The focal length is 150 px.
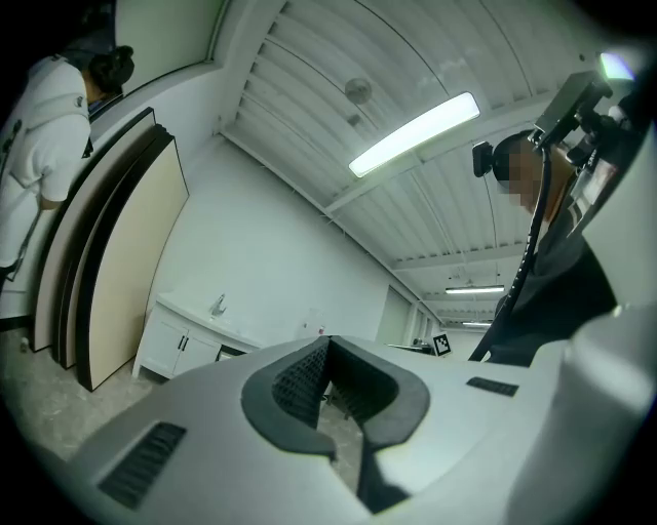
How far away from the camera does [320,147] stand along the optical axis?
5.437 ft

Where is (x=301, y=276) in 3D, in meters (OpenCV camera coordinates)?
(-0.406, 0.197, 2.204)

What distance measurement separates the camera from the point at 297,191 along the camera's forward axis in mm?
2314

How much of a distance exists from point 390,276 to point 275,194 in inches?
118.12

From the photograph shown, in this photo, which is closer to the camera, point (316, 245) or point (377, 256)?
point (316, 245)

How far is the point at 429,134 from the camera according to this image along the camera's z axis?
0.841 meters

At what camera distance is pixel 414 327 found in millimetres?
4250

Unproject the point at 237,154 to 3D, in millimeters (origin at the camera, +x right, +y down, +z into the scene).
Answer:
(-1321, -1565, 1776)

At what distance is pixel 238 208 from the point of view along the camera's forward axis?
1771 mm

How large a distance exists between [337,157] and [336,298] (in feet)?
6.829

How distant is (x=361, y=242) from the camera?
2783mm

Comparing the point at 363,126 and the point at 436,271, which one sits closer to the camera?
the point at 363,126

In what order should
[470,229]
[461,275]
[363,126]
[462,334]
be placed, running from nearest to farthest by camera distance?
[363,126] → [470,229] → [461,275] → [462,334]

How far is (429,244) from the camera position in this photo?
243.6cm

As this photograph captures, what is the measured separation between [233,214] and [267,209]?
46.2cm

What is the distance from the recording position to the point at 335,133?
1.445 m

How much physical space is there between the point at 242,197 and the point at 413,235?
2.650m

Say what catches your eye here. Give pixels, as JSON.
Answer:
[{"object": "cabinet", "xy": [182, 342]}]
